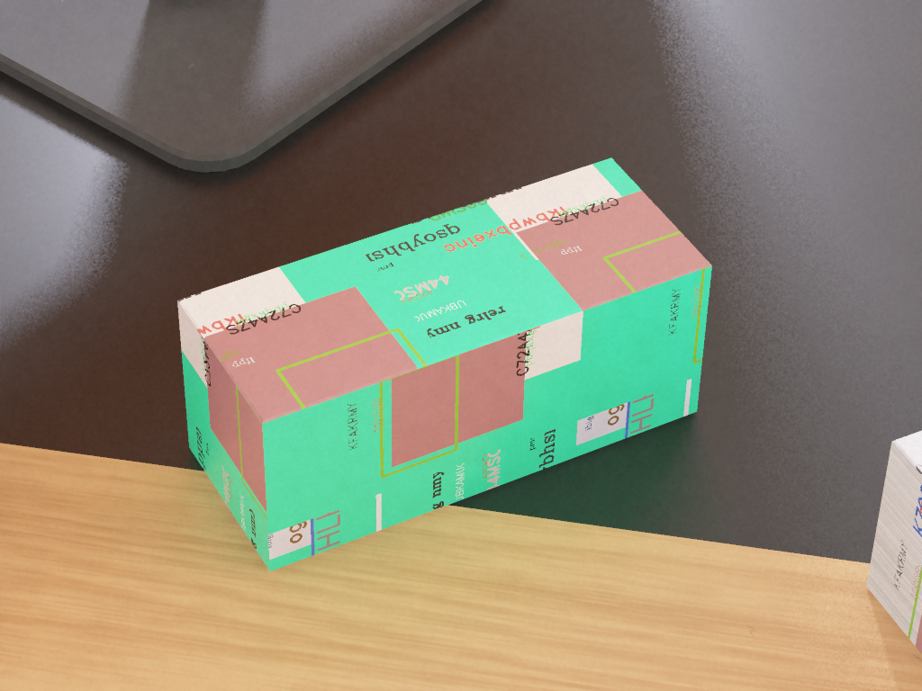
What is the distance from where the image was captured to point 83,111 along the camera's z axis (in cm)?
112.8

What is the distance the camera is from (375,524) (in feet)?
3.094

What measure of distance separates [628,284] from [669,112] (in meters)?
0.223

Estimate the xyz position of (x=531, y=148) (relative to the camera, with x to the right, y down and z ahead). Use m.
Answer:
(0.031, -0.086, 1.120)

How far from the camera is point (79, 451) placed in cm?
97.7

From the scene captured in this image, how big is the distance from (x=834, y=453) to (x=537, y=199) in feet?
0.492

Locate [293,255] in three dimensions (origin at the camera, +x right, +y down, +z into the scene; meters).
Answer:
(-0.070, -0.037, 1.064)

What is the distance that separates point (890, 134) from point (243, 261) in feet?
0.965

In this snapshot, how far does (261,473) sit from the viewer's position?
0.901 meters

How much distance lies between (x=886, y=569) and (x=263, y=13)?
427 mm

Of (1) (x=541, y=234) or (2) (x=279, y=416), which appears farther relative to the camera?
(1) (x=541, y=234)

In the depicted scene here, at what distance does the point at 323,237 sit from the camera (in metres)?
1.073

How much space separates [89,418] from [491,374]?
0.169 metres

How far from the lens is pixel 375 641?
0.907m

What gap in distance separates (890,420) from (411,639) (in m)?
0.218

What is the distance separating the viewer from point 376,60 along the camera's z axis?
115.3 centimetres

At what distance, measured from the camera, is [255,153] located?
110.7cm

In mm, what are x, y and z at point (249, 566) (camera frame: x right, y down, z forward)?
(-77, 80, 933)

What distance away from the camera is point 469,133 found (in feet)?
3.700

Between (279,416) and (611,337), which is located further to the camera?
(611,337)
